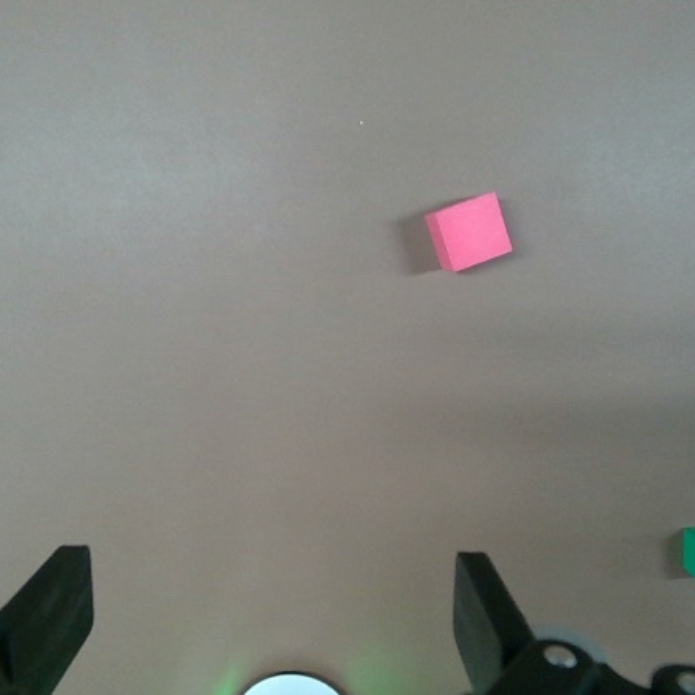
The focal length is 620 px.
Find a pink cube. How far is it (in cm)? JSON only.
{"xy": [469, 230], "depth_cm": 58.3}
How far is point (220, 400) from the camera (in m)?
0.679
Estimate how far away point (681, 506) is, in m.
0.689
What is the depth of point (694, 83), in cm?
61.0
